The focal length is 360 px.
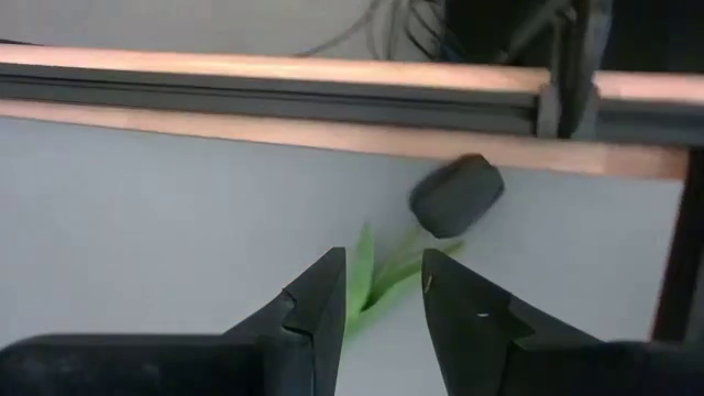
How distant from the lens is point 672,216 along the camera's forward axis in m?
0.18

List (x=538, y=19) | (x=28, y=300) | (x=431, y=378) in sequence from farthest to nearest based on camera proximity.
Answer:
(x=28, y=300) → (x=431, y=378) → (x=538, y=19)

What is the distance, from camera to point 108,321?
244mm

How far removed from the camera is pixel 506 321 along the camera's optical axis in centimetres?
6.3

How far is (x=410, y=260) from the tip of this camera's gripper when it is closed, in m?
0.09

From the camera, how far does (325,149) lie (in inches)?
8.01

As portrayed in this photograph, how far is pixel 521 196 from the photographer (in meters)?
0.19

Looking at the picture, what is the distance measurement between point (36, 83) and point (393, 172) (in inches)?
8.61

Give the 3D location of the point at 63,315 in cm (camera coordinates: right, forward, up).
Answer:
(-20.7, 24.9, -8.2)

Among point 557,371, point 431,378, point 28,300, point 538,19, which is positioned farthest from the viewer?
point 28,300

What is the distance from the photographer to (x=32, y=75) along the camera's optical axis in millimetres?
207

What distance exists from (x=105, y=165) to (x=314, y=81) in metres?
0.15

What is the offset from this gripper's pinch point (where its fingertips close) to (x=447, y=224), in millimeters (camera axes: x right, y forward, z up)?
(35, 67, 6)

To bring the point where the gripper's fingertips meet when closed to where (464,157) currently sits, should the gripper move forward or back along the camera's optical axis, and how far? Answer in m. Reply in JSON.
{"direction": "forward", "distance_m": 0.071}

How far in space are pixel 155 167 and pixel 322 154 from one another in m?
0.11

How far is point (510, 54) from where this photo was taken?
17.9 centimetres

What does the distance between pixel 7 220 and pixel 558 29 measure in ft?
1.17

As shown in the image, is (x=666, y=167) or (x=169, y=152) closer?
(x=666, y=167)

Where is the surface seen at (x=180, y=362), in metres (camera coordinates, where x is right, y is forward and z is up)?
(-0.017, 0.034, -0.016)

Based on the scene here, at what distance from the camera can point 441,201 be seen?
17.3 centimetres

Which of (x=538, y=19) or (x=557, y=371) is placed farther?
(x=538, y=19)

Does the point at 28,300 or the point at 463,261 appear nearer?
the point at 463,261

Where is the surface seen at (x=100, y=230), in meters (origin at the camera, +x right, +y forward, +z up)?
(-0.169, 0.234, -0.020)

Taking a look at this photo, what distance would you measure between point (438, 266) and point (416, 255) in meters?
0.11

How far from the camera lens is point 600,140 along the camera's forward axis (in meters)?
0.17

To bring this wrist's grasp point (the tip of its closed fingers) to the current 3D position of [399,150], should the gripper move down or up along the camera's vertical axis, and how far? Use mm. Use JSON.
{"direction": "up", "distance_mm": 46}

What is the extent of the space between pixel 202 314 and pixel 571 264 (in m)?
0.22
